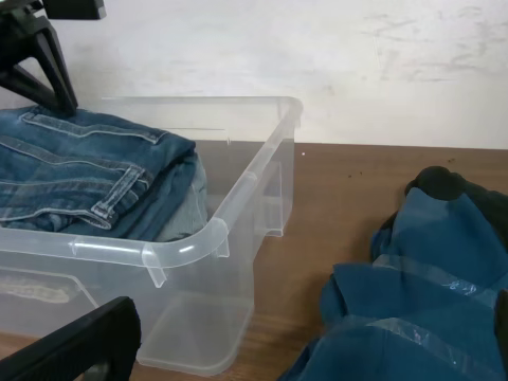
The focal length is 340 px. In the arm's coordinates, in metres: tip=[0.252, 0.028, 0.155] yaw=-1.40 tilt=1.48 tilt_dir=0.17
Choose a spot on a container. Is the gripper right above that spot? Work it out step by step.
Container: pixel (42, 275)
Where the gripper would land: below the picture
Offset right in the picture ≈ -0.167 m
Offset up in the picture ≈ 0.094 m
Picture right, in the arm's axes = (cos(yaw), sin(yaw)) = (cos(-1.40), sin(-1.40)) = (0.170, -0.985)
Picture up, in the arm's axes = (-sin(yaw), cos(yaw)) = (0.985, 0.170)
Move = offset right × picture right + offset up × picture up = -0.167 × (0.170, -0.985) + 0.094 × (0.985, 0.170) = (0.064, 0.180) m
New position = tip + move = (0.252, 0.028) + (0.064, 0.180) = (0.316, 0.208) m
Length of the move = √(0.064² + 0.180²) = 0.191 m
Lined up (within 0.02 m)? 0.191 ≥ 0.02, so no
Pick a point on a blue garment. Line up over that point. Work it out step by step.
Blue garment: pixel (58, 170)
Where the gripper would land: below the picture
Offset right in the picture ≈ -0.244 m
Offset up in the picture ≈ 0.234 m
Picture right, in the arm's axes = (cos(yaw), sin(yaw)) = (cos(-1.40), sin(-1.40)) = (0.170, -0.985)
Picture up, in the arm's axes = (-sin(yaw), cos(yaw)) = (0.985, 0.170)
Move = offset right × picture right + offset up × picture up = -0.244 × (0.170, -0.985) + 0.234 × (0.985, 0.170) = (0.189, 0.280) m
New position = tip + move = (0.252, 0.028) + (0.189, 0.280) = (0.441, 0.308) m
Length of the move = √(0.189² + 0.280²) = 0.338 m
Lined up before moving (within 0.02 m)? 0.338 ≥ 0.02, so no
